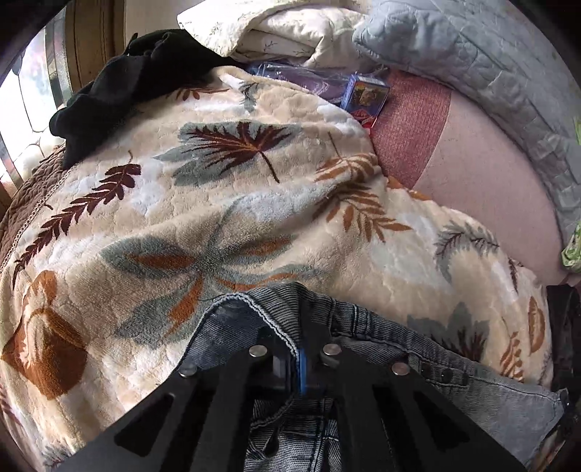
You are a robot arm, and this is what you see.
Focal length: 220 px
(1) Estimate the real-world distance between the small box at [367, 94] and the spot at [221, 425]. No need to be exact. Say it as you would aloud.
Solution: Thirty-six centimetres
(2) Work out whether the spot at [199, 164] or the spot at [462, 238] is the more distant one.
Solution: The spot at [462, 238]
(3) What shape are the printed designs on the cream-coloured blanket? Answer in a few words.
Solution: Mostly leaf shapes
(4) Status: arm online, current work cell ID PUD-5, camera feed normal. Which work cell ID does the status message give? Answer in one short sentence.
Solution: The work cell ID is PUD-5.
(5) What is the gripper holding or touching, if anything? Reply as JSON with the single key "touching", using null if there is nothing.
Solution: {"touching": "dark grey fabric with pale stitching"}
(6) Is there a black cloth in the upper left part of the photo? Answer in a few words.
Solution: Yes, there is.
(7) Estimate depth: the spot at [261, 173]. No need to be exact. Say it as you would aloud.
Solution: Twenty-one centimetres
